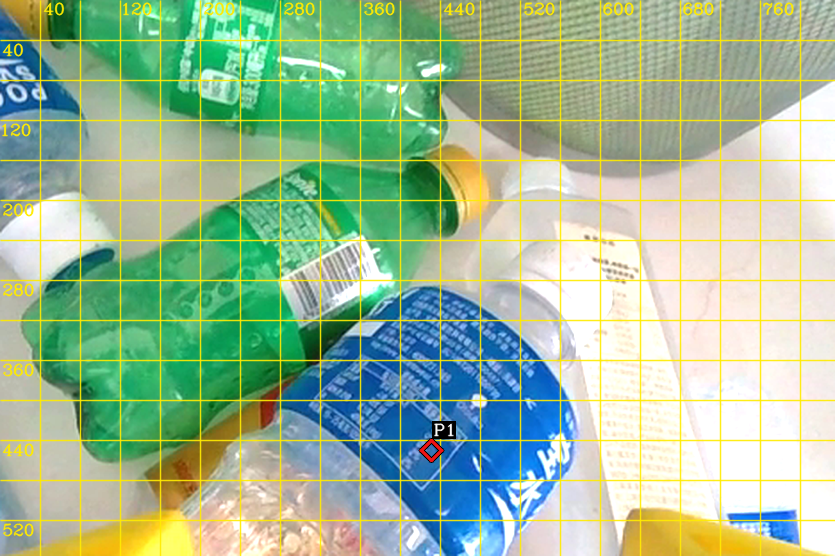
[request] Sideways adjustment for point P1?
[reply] right: 0.5 centimetres
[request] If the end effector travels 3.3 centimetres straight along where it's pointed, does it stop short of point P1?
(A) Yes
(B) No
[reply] (A)
